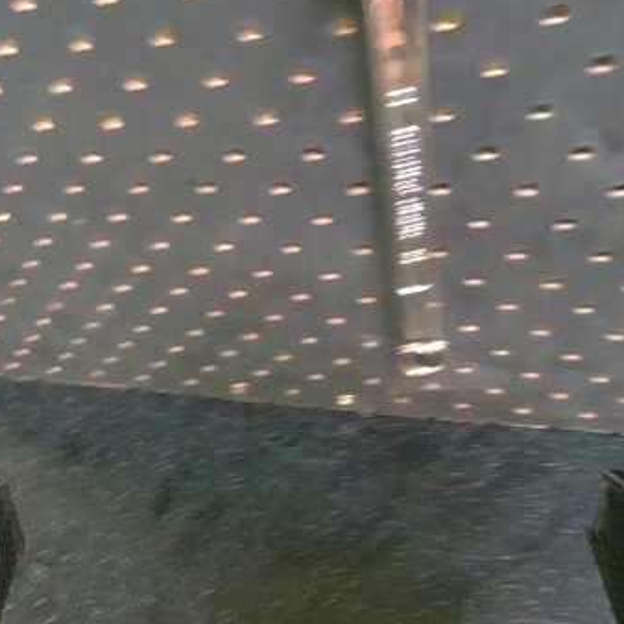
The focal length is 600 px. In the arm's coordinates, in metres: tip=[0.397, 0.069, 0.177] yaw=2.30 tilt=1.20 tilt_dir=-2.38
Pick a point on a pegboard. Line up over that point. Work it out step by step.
Pegboard: at (50, 143)
Where the gripper would land: below the picture
Offset right in the picture ≈ -0.093 m
Offset up in the picture ≈ 0.134 m
Picture right, in the arm's axes = (cos(yaw), sin(yaw)) = (cos(2.30), sin(2.30)) = (-0.666, 0.746)
Picture up, in the arm's axes = (-sin(yaw), cos(yaw)) = (-0.746, -0.666)
Move = offset right × picture right + offset up × picture up = -0.093 × (-0.666, 0.746) + 0.134 × (-0.746, -0.666) = (-0.038, -0.159) m
Target = tip + move = (0.397, 0.069) + (-0.038, -0.159) = (0.359, -0.090) m
Distance to move = √((-0.038)² + (-0.159)²) = 0.163 m
Lined up to begin with (within 0.02 m)? 0.163 ≥ 0.02, so no
